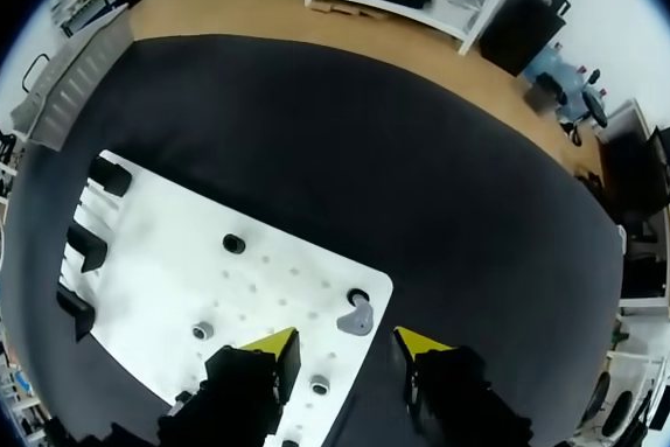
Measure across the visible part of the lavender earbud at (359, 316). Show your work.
Real span ~ 1.9 cm
Endpoints: (348, 333), (369, 302)
Span in pixels = sqrt((369 - 348)**2 + (333 - 302)**2) = 37 px
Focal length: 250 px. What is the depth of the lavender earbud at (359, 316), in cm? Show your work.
Distance = focal length * real span / span in pixels = 250 * 1.9 / 37 = 12.8 cm
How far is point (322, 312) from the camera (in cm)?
14.5
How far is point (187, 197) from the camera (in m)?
0.143
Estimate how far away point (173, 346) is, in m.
0.127
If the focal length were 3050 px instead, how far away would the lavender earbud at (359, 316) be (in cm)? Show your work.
Distance = focal length * real span / span in pixels = 3050 * 1.9 / 37 = 156.6 cm
